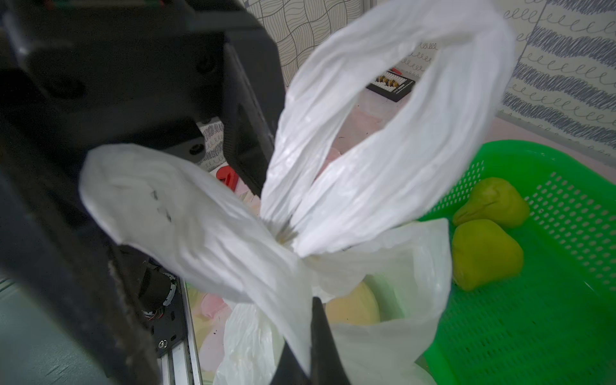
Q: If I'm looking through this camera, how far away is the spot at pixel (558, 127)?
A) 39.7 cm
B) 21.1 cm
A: A
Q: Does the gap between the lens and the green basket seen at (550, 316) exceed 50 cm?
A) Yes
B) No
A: B
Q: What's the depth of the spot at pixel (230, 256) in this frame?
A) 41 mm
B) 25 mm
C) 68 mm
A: C
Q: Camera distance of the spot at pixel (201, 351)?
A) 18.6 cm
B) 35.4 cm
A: B
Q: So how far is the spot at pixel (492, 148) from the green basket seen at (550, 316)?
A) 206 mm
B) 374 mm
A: A
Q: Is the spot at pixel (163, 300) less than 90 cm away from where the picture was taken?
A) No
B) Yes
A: B
